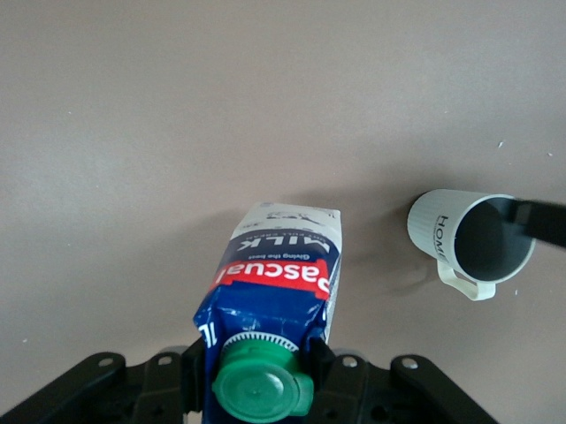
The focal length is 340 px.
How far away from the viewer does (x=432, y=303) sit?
0.415 metres

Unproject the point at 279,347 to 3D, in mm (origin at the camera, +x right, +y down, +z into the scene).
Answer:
(-2, 45, 117)

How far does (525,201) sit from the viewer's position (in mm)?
301

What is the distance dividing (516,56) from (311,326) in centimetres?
41.5

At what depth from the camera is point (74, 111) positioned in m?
0.346

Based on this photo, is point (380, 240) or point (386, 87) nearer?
point (386, 87)

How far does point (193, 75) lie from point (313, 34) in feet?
0.432

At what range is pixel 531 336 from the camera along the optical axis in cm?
43.6

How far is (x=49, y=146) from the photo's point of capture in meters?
0.350

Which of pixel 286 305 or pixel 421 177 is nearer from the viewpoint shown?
pixel 286 305

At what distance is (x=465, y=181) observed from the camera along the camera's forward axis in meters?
0.395

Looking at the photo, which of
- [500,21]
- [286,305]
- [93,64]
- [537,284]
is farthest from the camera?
[537,284]

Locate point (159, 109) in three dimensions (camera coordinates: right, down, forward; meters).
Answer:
(-0.131, -0.110, 0.353)

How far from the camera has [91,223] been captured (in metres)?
0.365

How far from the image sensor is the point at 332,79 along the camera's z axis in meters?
0.363

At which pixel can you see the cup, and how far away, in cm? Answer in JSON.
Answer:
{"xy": [469, 239], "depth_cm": 38.4}

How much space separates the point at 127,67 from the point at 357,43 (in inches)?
9.39

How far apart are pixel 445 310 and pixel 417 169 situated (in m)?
0.178
